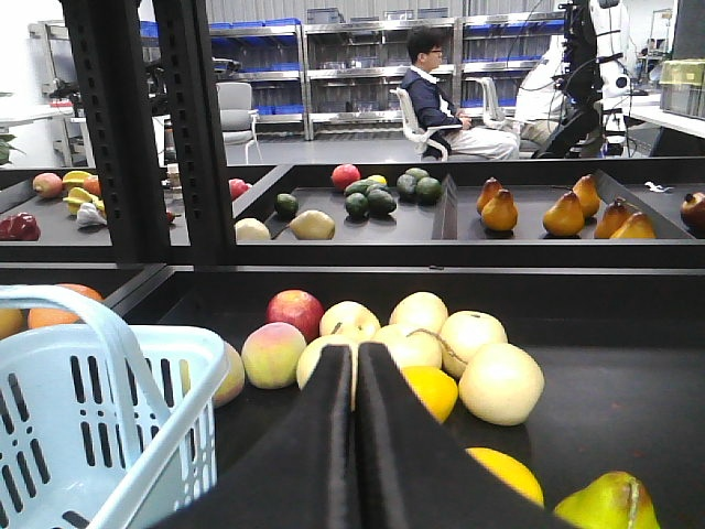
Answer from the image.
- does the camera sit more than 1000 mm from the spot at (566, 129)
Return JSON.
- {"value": true}
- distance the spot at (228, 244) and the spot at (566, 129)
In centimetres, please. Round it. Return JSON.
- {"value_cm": 191}
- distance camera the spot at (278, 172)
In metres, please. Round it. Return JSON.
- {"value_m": 1.49}
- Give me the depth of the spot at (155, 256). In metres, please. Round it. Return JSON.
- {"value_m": 0.91}
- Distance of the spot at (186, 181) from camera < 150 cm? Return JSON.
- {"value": true}
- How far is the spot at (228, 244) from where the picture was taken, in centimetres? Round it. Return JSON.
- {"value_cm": 89}
